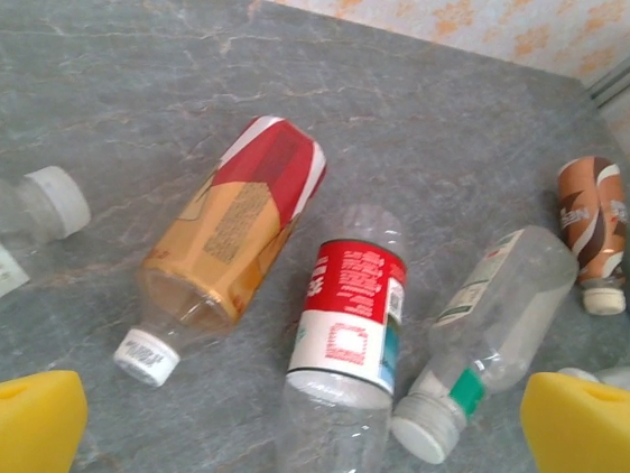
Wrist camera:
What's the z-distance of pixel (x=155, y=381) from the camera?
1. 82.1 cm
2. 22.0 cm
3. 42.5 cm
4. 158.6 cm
2
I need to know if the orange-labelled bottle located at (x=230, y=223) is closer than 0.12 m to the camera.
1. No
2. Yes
1
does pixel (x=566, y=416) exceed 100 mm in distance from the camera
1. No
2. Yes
1
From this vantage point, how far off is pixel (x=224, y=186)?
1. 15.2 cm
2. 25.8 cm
2
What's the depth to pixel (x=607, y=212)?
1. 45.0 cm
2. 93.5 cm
1
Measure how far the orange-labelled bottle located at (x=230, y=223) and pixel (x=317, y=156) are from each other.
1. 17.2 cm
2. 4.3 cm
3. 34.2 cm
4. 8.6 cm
4
